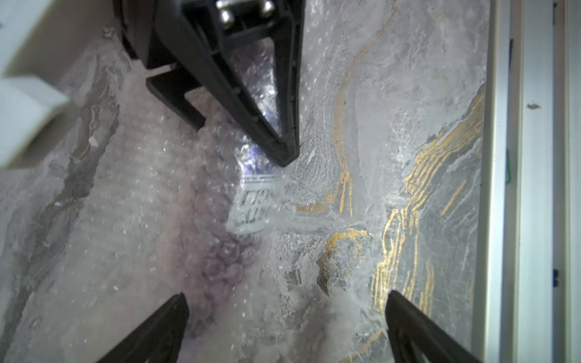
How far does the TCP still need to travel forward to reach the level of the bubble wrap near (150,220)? Along where the gripper points, the separation between its tips and the bubble wrap near (150,220) is 0.080 metres.
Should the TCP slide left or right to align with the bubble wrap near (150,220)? The bubble wrap near (150,220) lies to the gripper's left.
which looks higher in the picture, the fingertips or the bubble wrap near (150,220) In the picture, the bubble wrap near (150,220) appears higher than the fingertips.
